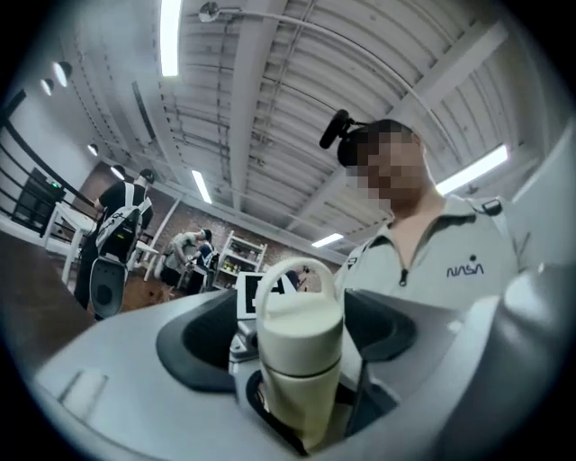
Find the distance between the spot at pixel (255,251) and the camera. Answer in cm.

Approximately 346.3 cm.

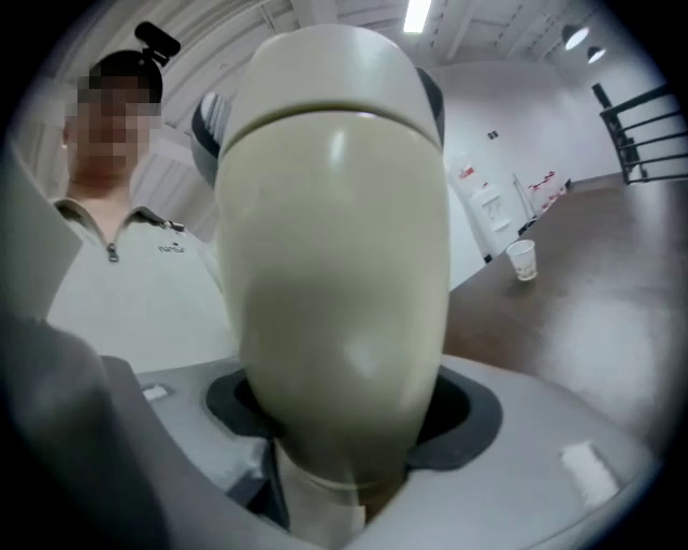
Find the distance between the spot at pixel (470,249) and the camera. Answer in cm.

Approximately 138.6 cm.

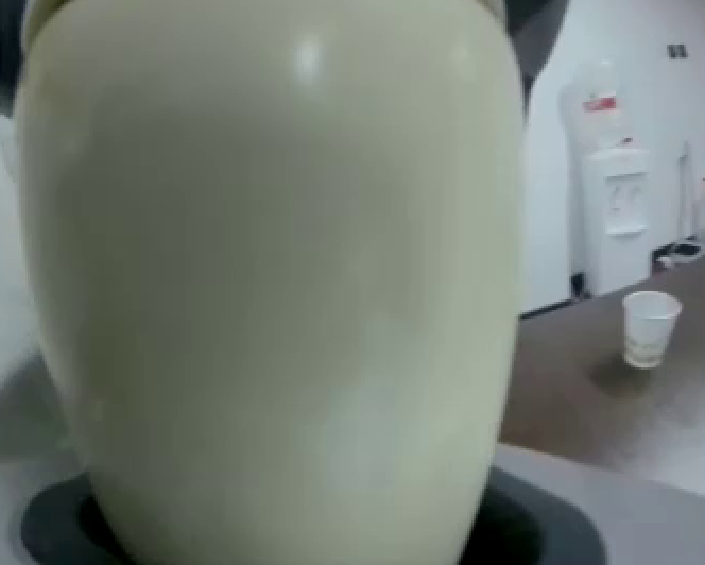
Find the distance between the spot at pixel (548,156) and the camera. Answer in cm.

Approximately 137.2 cm.

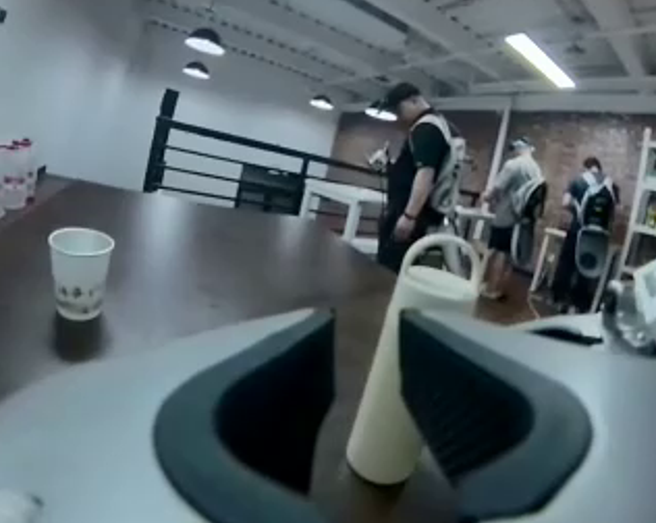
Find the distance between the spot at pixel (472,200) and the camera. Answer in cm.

Approximately 403.7 cm.

